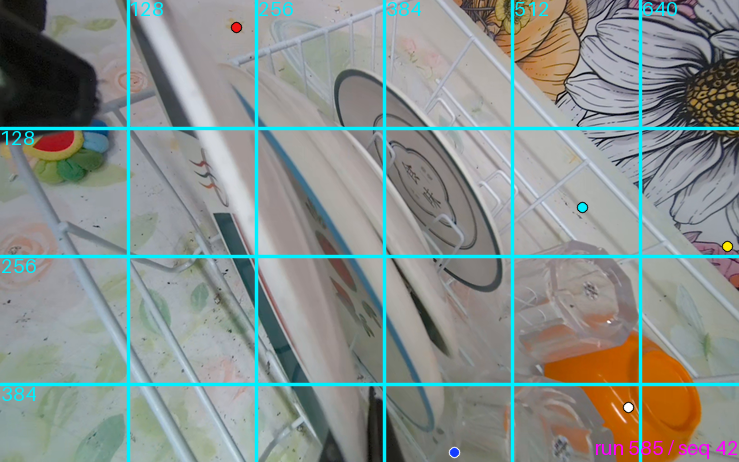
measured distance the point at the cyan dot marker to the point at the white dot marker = 0.243 meters
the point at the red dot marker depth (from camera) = 0.376 meters
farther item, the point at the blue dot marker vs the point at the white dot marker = the point at the white dot marker
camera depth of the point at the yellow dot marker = 0.433 meters
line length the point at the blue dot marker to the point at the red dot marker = 0.451 meters
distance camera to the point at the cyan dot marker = 0.413 meters
